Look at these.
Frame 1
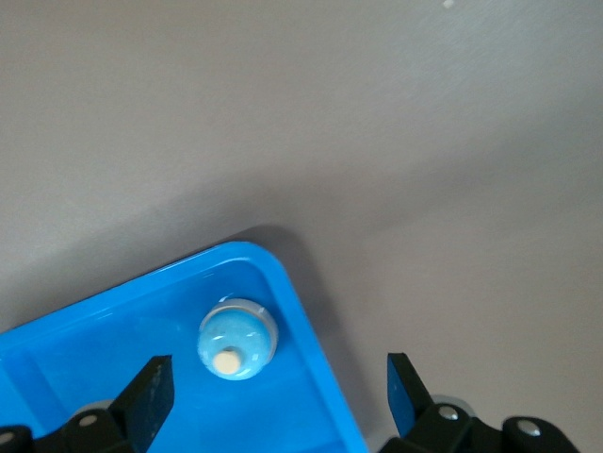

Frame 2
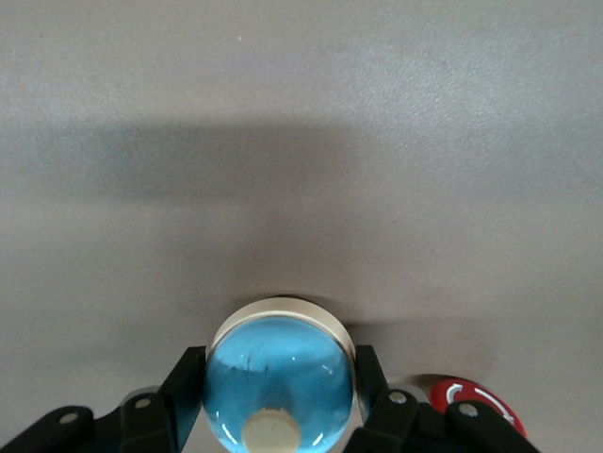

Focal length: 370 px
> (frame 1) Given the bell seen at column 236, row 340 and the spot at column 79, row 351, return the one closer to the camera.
The bell seen at column 236, row 340
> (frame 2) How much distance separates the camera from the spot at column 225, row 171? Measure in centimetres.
14.5cm
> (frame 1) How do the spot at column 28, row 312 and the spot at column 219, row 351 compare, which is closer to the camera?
The spot at column 219, row 351
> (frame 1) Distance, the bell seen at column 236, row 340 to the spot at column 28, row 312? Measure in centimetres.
20.8cm
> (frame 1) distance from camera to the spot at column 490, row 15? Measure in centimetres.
23.7cm
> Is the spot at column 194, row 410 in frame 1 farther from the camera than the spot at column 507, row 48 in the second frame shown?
Yes
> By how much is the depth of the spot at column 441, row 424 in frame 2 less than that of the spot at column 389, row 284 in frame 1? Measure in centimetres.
18.5cm
